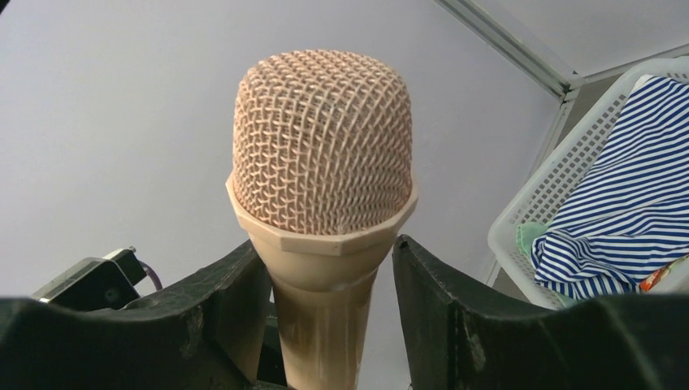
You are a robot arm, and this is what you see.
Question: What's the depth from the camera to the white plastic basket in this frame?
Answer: 0.567 metres

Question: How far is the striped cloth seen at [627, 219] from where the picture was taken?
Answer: 0.447 metres

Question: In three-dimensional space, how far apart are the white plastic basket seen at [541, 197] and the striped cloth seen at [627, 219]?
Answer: 0.131 metres

